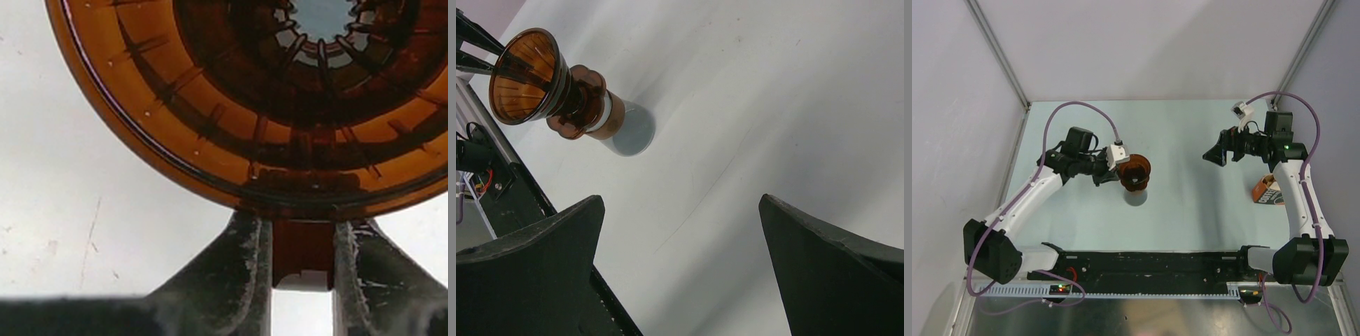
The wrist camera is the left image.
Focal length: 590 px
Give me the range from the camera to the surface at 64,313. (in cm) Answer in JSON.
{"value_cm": 3.7}
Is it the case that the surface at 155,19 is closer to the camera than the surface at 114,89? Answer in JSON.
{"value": false}
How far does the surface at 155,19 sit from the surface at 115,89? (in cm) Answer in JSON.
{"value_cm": 2.9}
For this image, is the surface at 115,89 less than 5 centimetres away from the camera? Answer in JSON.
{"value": false}
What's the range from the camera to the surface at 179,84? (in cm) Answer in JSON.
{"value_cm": 13.9}
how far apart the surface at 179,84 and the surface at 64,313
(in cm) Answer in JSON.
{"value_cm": 10.6}
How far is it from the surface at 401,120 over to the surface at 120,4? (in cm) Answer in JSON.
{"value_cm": 6.8}
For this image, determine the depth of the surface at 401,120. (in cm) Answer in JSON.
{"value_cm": 13.0}
